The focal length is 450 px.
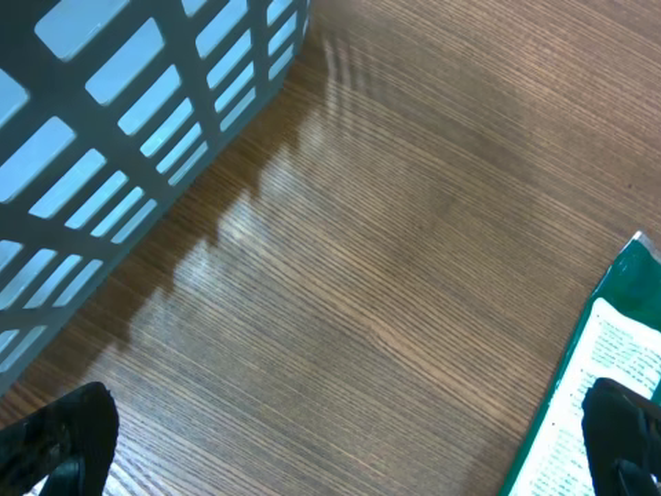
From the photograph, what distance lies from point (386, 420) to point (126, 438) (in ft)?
0.458

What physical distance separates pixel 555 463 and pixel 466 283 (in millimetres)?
110

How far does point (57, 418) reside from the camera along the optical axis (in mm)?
78

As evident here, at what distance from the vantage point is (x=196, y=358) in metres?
0.250

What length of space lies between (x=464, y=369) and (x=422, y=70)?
0.189m

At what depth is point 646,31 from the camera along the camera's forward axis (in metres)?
0.300

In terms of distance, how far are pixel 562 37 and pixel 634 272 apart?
0.165m

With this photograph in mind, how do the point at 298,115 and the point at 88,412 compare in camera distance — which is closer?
the point at 88,412

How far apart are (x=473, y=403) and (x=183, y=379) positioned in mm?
162

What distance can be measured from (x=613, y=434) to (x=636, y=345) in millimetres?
211

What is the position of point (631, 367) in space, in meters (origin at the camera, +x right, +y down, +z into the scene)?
(0.171, 0.068, 0.243)

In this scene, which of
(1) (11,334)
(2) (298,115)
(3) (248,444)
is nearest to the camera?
(1) (11,334)

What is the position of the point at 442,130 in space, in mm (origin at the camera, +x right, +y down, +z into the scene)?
(71, -75, 280)

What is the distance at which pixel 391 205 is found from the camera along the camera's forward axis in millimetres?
270

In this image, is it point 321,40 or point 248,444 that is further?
point 321,40

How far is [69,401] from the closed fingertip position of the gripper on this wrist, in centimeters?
5.3

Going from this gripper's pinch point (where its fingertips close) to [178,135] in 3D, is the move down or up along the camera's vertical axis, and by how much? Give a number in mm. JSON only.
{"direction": "up", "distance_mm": 80}

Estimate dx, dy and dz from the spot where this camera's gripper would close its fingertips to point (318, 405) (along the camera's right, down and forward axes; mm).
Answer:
(-10, 53, 152)

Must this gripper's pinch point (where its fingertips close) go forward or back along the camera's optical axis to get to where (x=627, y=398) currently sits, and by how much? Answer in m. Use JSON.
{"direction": "back", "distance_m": 0.017}

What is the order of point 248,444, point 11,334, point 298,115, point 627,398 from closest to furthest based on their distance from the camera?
point 627,398 → point 11,334 → point 248,444 → point 298,115

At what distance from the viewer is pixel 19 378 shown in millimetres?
244

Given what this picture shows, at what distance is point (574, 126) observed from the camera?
284 millimetres

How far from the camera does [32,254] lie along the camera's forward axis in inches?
6.07

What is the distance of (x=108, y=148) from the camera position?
0.482ft

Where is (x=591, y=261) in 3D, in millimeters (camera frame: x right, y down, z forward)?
(161, 8, 267)

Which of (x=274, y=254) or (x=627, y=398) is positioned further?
(x=274, y=254)

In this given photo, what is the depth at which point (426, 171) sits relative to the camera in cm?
27.5
